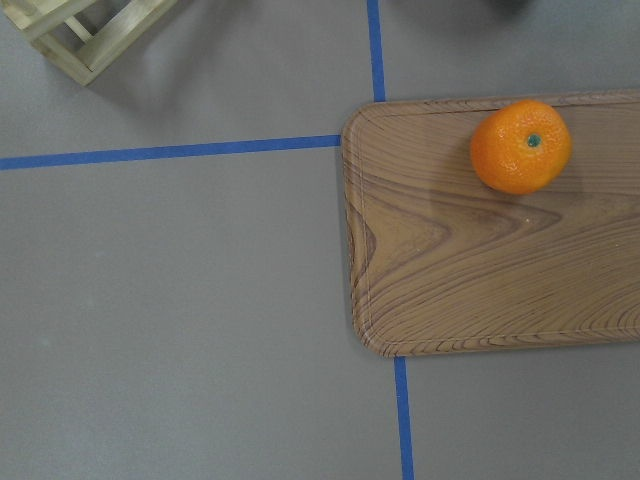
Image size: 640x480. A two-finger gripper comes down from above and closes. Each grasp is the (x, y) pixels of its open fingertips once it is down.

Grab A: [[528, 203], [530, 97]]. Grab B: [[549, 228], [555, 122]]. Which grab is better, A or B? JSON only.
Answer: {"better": "A", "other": "slips"}

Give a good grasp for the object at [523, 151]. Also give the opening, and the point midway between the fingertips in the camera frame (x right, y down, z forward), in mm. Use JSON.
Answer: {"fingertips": [[489, 100], [538, 202]], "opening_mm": 90, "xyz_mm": [154, -73, 371]}

